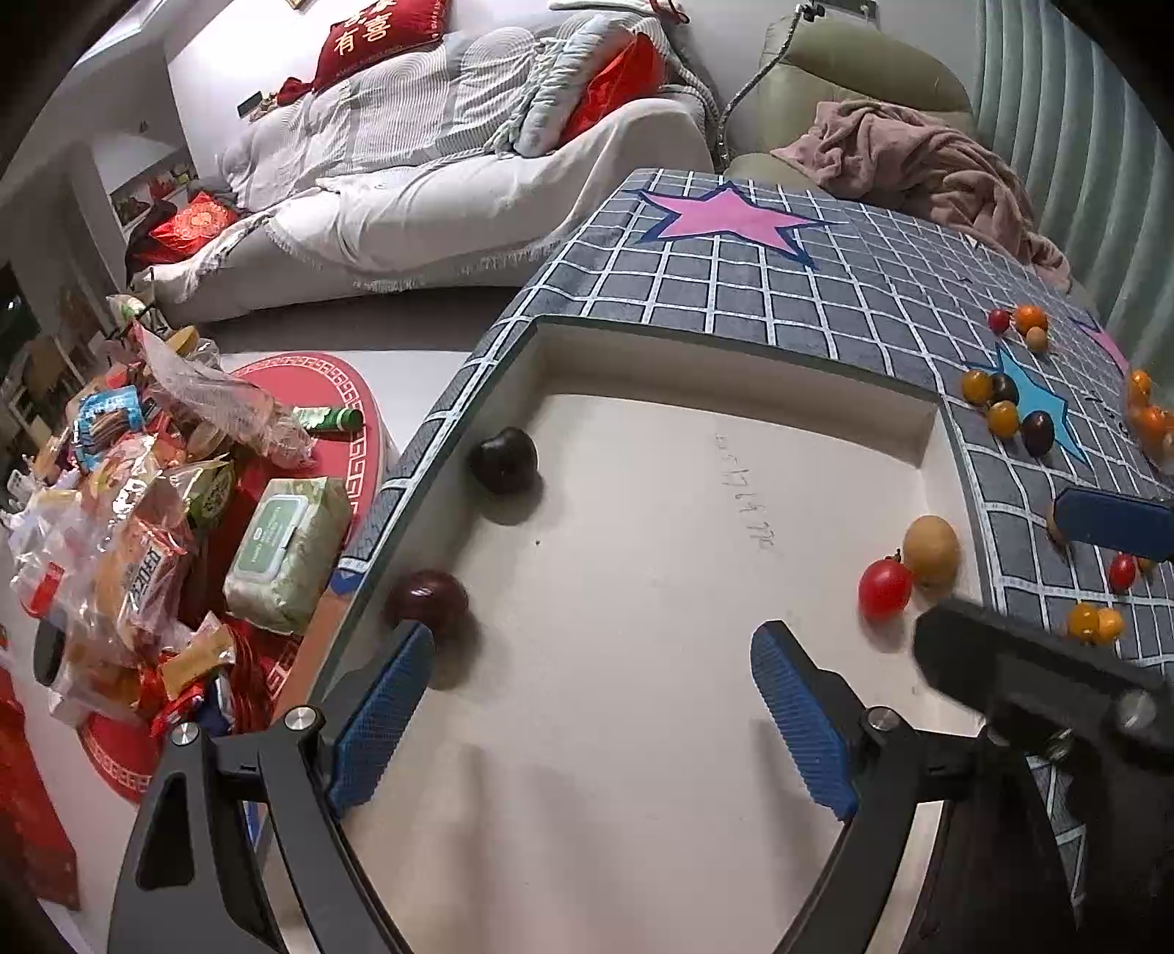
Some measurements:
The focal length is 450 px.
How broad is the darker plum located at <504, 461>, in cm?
2.6
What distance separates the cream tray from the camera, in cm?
20.1
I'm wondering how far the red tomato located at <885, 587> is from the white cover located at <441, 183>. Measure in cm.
120.6
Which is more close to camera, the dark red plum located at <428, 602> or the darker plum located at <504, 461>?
dark red plum
